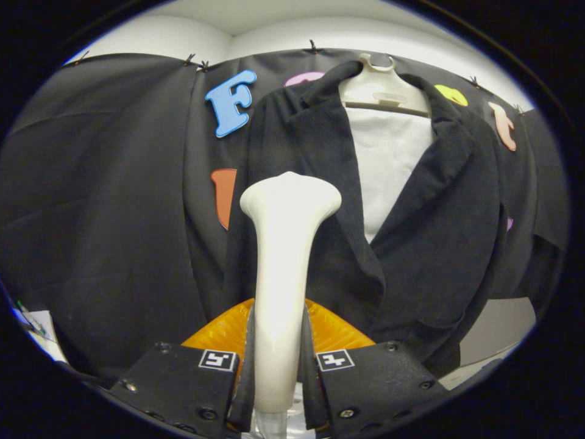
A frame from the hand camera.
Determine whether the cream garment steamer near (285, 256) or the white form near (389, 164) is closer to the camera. The cream garment steamer.
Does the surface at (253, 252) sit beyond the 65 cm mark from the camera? No.
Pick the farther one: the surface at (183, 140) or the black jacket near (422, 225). The surface at (183, 140).
